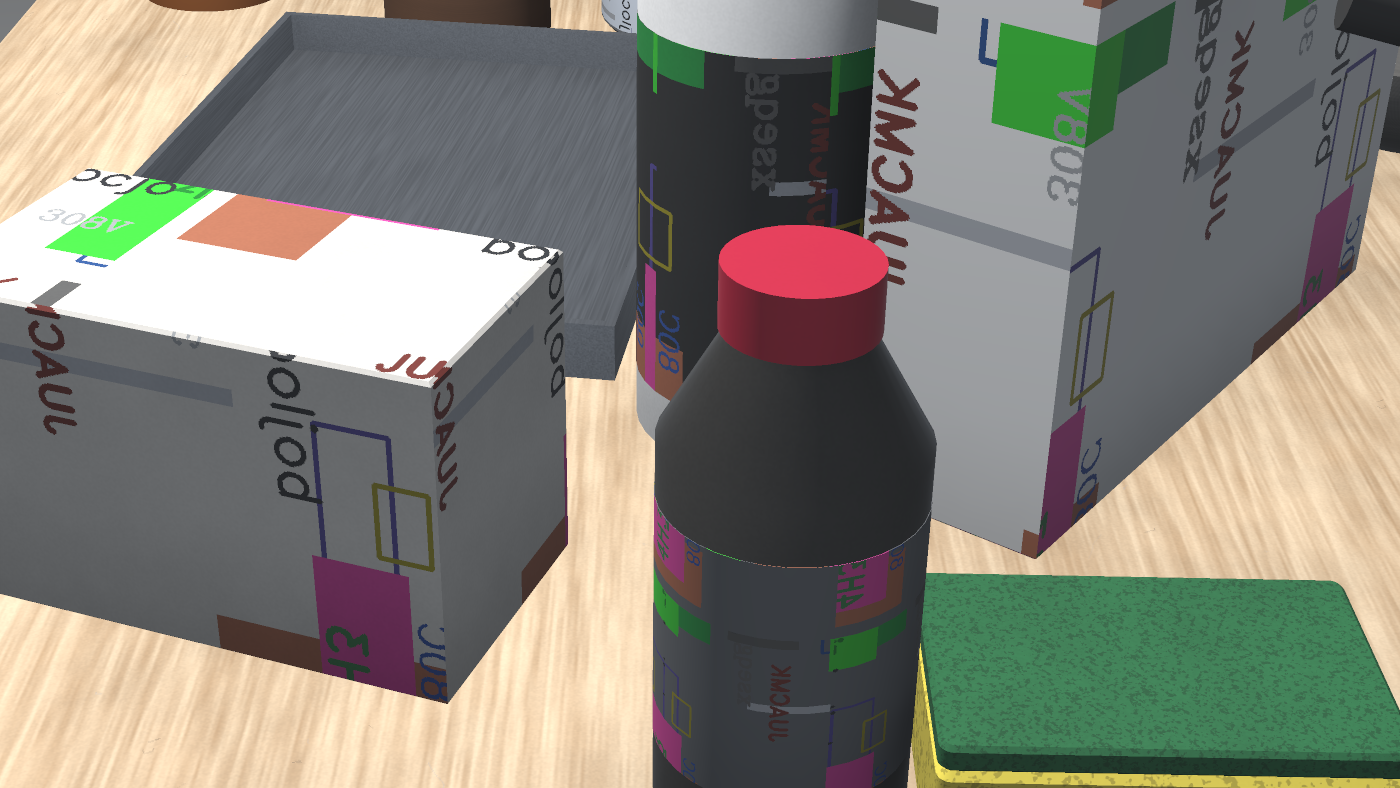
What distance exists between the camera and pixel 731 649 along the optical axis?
14.76 inches

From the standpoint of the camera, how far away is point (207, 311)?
1.395 ft

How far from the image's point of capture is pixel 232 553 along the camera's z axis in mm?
440

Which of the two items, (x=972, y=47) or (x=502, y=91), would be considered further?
(x=502, y=91)

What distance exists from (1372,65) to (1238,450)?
127 mm

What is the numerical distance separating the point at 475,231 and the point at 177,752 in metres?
0.25

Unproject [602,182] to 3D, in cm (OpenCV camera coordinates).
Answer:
(-3.2, -6.9, 67.5)

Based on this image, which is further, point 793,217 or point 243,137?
point 243,137

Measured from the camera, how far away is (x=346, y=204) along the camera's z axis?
2.152ft

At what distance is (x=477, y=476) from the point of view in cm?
43.1

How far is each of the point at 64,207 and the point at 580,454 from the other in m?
0.14

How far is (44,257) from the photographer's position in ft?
1.46

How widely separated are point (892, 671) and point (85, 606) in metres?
0.19

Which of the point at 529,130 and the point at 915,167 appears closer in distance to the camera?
the point at 915,167

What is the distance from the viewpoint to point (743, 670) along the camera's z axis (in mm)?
376

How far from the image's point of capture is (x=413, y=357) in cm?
40.9

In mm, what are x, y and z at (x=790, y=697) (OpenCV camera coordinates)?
(17, 56, 377)
